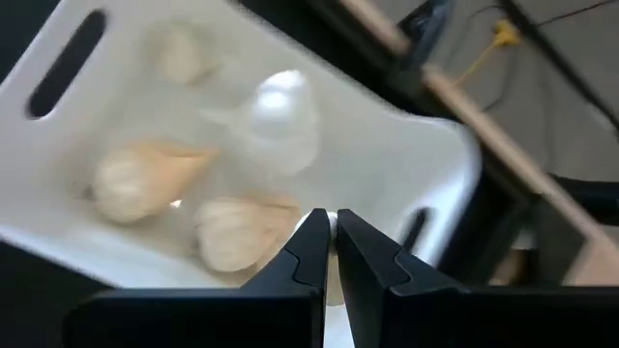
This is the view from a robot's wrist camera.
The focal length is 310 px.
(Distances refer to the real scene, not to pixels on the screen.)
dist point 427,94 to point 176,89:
171mm
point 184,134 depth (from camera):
191mm
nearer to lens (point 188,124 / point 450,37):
point 188,124
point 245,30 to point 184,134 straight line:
72mm
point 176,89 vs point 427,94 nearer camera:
point 176,89
